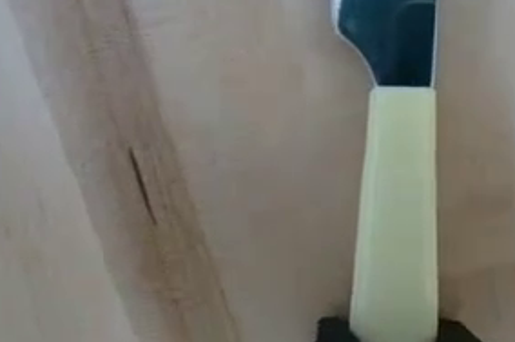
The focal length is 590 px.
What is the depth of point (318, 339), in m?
0.093
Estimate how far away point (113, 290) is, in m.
0.093
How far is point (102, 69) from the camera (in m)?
0.080
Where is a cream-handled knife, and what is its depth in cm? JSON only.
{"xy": [401, 151], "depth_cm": 8.3}
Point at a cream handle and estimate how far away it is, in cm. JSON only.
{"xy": [394, 286], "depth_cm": 8.8}
